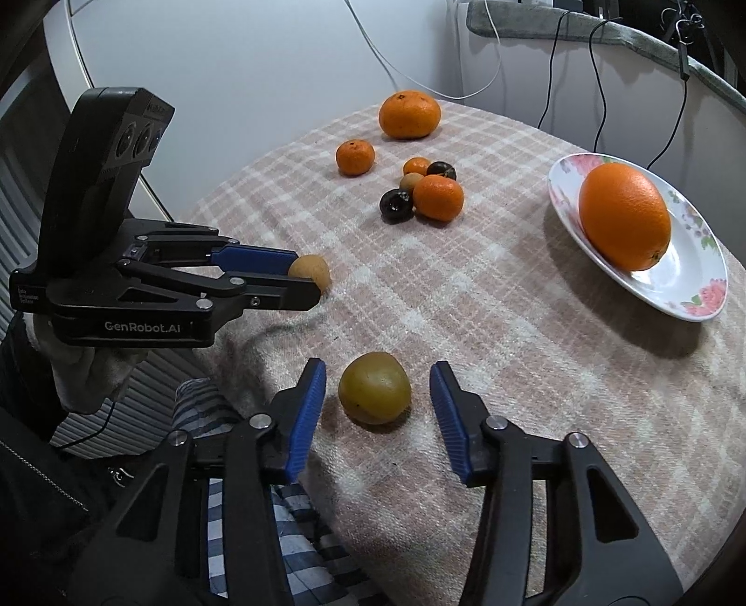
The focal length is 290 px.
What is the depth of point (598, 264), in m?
0.123
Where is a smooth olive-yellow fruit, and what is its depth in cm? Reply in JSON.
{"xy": [374, 388], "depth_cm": 11.5}
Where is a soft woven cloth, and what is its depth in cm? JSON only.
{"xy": [490, 327], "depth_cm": 15.0}
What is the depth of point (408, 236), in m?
0.203
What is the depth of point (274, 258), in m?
0.178
